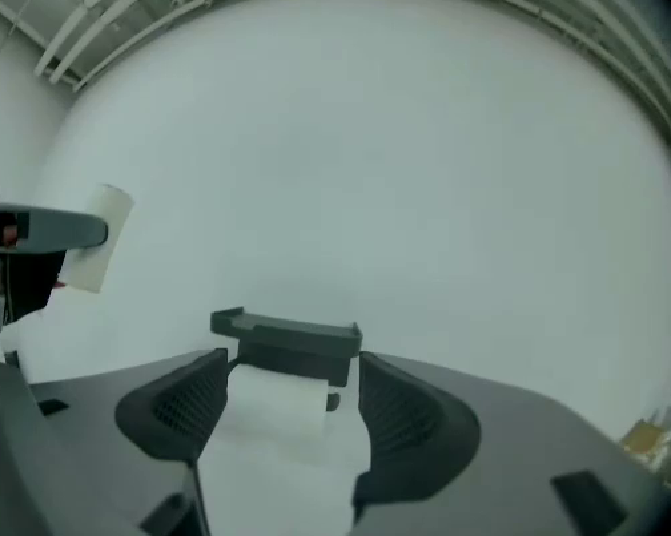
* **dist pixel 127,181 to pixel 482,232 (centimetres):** 78.2
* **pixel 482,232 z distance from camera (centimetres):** 29.4
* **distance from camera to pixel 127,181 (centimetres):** 32.0
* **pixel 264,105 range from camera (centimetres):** 32.3
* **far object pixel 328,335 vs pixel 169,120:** pixel 169,120
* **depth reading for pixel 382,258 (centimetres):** 29.1
